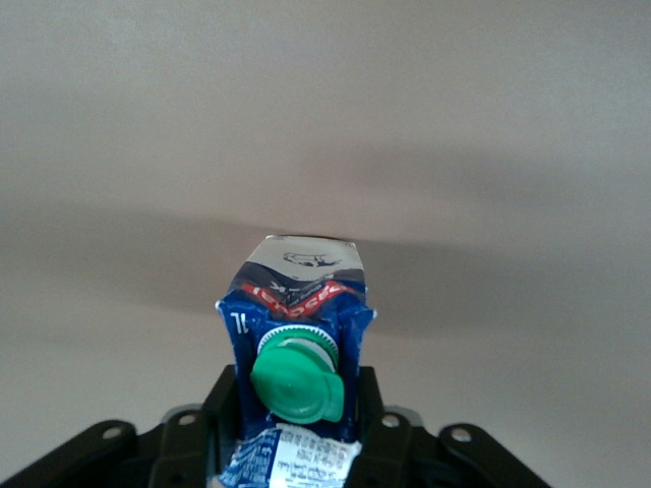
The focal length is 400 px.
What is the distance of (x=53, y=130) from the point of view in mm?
298

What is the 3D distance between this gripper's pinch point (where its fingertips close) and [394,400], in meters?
0.25

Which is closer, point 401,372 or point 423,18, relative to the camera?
point 423,18

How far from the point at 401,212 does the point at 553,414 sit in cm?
26.9

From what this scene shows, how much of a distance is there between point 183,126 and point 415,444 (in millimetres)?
271

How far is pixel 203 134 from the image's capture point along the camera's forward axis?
0.30 m

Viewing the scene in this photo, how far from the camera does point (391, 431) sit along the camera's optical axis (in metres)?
0.11

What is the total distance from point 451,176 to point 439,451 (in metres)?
0.24

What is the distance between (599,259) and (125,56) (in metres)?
0.41

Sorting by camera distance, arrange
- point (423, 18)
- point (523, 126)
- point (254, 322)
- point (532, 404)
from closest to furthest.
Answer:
point (254, 322) → point (423, 18) → point (523, 126) → point (532, 404)

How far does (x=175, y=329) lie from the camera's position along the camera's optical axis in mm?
362

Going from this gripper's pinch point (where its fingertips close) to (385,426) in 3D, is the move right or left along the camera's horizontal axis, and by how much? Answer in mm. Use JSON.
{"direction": "right", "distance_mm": 27}

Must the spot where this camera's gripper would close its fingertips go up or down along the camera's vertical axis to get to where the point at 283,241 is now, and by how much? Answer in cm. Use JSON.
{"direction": "up", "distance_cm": 6.3}

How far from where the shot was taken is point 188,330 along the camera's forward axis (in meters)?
0.36

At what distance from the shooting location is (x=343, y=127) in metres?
0.29

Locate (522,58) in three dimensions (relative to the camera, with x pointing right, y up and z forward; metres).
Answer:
(0.138, 0.133, 0.276)

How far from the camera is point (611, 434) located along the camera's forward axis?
1.314 ft

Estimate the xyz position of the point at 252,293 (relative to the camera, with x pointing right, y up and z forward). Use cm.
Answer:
(-3.2, -2.0, 16.7)

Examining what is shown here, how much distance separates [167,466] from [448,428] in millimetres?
74

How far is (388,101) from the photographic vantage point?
288 millimetres

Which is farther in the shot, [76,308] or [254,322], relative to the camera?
[76,308]

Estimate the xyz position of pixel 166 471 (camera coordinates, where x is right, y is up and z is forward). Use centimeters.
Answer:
(-3.7, -5.1, 8.9)

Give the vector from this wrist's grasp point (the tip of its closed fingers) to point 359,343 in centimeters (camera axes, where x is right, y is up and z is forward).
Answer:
(2.3, 2.1, -0.9)

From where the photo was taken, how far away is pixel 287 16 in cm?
26.9

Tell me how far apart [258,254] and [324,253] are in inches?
2.00

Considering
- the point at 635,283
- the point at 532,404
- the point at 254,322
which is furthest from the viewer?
the point at 532,404
